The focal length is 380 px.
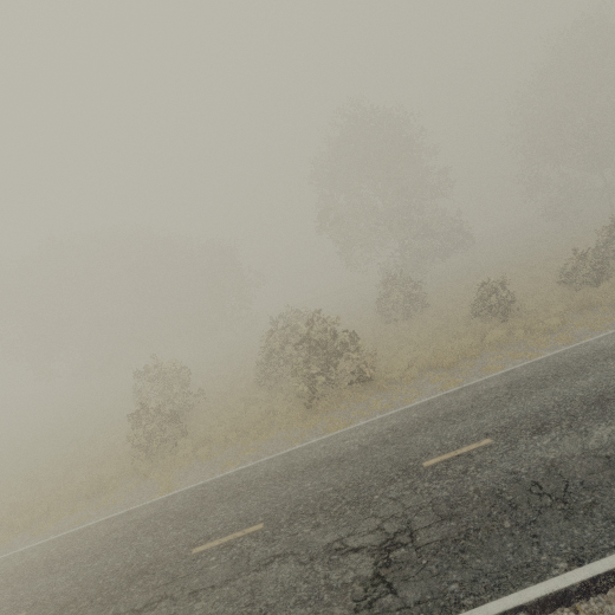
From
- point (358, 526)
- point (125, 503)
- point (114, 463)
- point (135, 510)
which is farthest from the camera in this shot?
point (114, 463)

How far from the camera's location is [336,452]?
37.0ft

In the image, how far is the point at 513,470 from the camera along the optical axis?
8.01m

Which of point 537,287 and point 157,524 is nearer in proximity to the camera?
point 157,524

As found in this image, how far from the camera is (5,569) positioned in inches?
442

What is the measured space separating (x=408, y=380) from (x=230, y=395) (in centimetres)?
1119

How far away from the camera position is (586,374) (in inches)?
423

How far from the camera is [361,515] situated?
8.24 metres

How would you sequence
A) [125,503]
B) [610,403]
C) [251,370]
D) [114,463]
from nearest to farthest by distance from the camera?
[610,403] < [125,503] < [114,463] < [251,370]

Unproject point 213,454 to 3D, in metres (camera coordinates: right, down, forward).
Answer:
(-3.66, 5.71, 14.71)

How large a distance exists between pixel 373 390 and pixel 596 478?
875cm

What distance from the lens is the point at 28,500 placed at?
50.2 ft

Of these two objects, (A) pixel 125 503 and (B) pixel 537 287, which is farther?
(B) pixel 537 287

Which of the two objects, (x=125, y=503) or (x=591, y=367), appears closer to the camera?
(x=591, y=367)

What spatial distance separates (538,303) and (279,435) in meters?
14.5

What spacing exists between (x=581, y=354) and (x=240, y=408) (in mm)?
14311

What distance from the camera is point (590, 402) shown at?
9352mm

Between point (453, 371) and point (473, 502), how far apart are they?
7486mm

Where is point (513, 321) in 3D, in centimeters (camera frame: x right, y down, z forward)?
(973, 64, 1798)

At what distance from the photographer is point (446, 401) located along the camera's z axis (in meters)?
12.1

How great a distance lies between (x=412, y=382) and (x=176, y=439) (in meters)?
11.1
